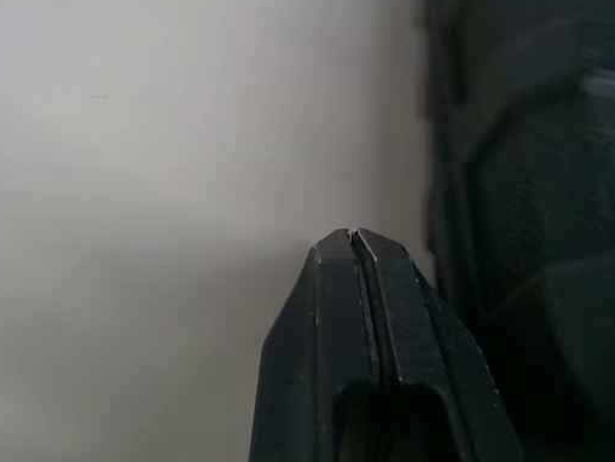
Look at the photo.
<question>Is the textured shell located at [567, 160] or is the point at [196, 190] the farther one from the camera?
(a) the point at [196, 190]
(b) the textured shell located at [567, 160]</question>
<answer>(a) the point at [196, 190]</answer>
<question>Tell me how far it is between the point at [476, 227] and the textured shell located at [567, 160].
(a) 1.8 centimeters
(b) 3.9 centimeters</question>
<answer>(a) 1.8 centimeters</answer>
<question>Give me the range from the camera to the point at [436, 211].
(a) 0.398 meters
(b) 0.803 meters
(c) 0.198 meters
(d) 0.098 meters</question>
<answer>(d) 0.098 meters</answer>
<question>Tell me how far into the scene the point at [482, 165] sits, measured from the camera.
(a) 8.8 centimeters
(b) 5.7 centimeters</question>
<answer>(a) 8.8 centimeters</answer>
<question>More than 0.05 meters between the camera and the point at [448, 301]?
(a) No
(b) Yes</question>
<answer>(b) Yes</answer>
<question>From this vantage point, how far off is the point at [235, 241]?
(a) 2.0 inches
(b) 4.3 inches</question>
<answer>(b) 4.3 inches</answer>
